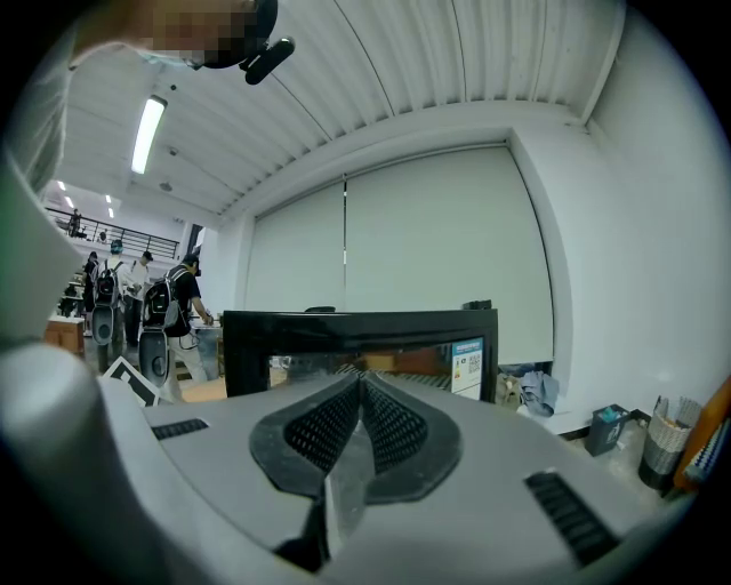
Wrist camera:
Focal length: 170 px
Prompt: Depth to point (361, 295), please. Round it.
Response: 5 feet.

Prompt: Depth to point (496, 266), please. Round it.
Response: 4 feet.

Prompt: Depth to point (297, 234), please. Round it.
Response: 7 feet.

